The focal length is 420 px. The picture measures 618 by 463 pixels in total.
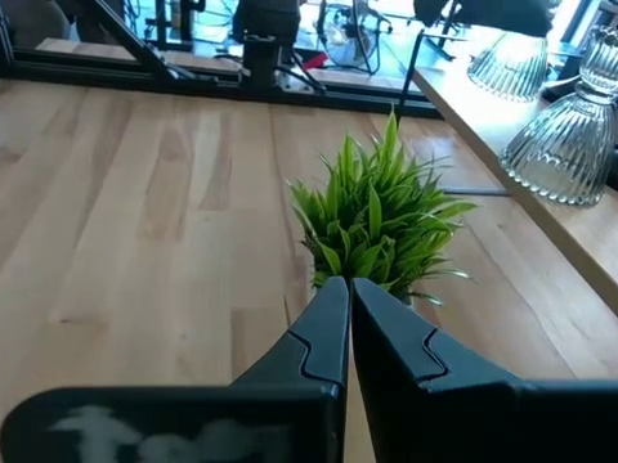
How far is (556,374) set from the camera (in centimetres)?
33.4

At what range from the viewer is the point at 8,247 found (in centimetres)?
35.1

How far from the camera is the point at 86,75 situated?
604mm

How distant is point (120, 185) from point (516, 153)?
0.374m

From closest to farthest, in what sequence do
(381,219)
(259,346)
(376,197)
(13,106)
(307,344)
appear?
(307,344), (376,197), (381,219), (259,346), (13,106)

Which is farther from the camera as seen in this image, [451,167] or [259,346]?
[451,167]

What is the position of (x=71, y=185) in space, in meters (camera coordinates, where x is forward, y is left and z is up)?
(0.428, 0.241, 0.046)

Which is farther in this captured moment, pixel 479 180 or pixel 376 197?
pixel 479 180

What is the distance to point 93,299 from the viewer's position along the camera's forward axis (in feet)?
1.063

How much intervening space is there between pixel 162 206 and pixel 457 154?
17.02 inches

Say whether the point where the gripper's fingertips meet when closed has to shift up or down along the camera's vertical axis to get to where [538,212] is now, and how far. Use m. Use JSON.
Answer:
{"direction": "up", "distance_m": 0.029}

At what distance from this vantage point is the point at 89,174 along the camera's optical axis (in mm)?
447

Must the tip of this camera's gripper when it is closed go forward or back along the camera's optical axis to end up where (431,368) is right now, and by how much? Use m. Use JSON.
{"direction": "back", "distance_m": 0.046}

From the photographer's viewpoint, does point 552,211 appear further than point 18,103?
No

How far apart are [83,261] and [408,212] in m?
0.270

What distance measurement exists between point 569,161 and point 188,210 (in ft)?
1.088

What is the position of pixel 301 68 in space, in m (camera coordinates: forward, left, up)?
(0.686, 0.011, 0.267)

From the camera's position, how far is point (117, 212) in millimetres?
406

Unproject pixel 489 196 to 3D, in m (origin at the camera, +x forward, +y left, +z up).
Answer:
(0.549, -0.239, 0.047)

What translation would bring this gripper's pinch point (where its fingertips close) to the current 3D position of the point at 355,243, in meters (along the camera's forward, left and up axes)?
(0.143, -0.015, 0.011)

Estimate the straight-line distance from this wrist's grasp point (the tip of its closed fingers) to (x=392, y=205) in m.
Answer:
0.154

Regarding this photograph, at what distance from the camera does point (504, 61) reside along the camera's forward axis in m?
0.357

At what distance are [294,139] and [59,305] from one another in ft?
1.189

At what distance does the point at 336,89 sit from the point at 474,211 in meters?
0.330

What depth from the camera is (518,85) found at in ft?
1.222

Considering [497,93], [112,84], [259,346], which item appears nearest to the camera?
[259,346]

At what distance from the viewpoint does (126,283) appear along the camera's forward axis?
1.120ft
